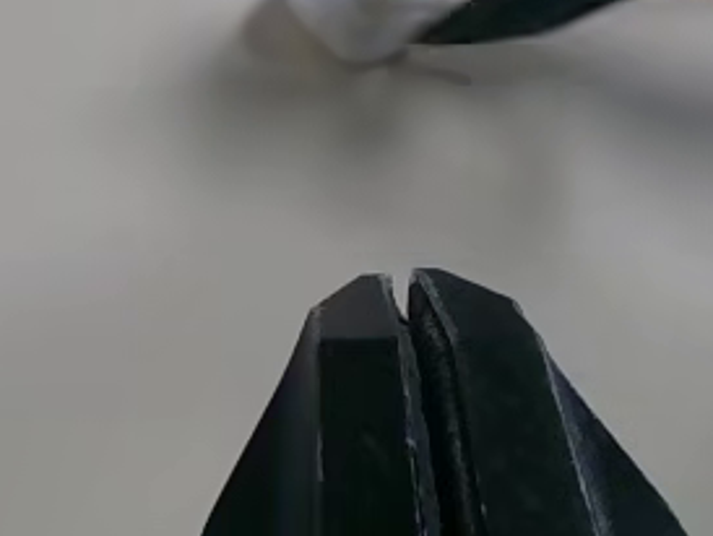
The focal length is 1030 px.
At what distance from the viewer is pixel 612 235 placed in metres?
0.27

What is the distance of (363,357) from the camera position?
0.257ft

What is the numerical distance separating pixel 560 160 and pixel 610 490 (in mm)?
226

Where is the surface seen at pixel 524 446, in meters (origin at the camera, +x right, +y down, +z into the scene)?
(0.011, 0.012, 0.070)

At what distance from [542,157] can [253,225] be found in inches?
3.46

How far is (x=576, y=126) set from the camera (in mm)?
303

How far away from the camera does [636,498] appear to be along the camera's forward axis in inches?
2.76

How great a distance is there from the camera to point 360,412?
0.238ft

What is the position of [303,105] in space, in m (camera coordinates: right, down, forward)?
(-0.015, -0.046, 0.291)

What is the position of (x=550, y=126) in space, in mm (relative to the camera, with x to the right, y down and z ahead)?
(56, -42, 301)

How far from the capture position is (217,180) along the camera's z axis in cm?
26.0

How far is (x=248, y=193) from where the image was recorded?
259mm

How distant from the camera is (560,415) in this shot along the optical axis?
74mm

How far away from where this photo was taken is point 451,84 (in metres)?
0.31
